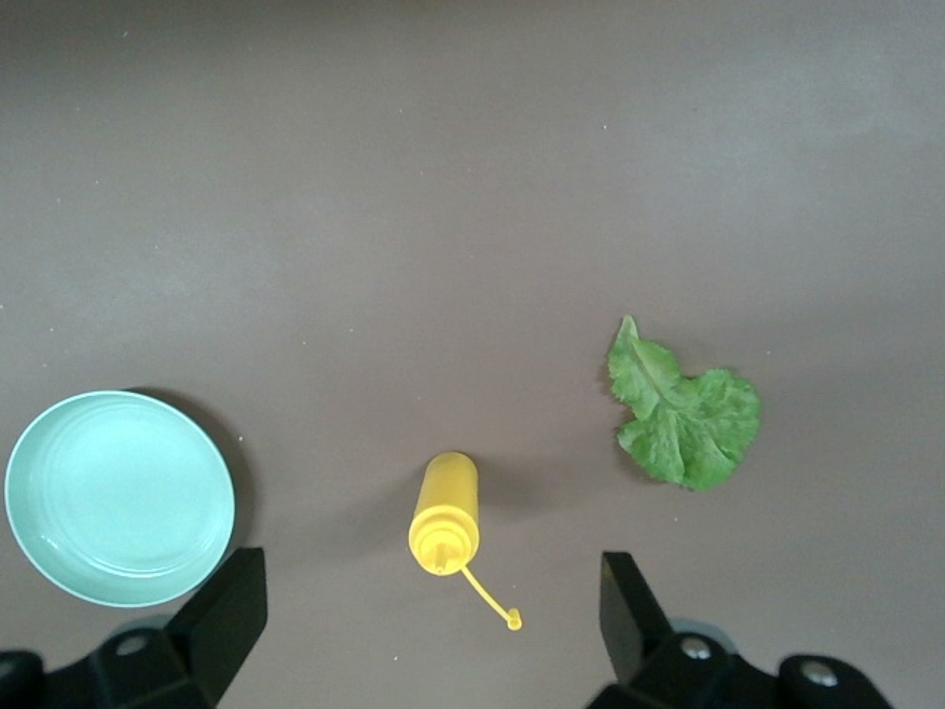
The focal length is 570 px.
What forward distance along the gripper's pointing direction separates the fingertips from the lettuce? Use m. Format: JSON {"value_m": 0.342}
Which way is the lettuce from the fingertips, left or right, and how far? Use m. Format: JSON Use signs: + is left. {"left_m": -0.200}
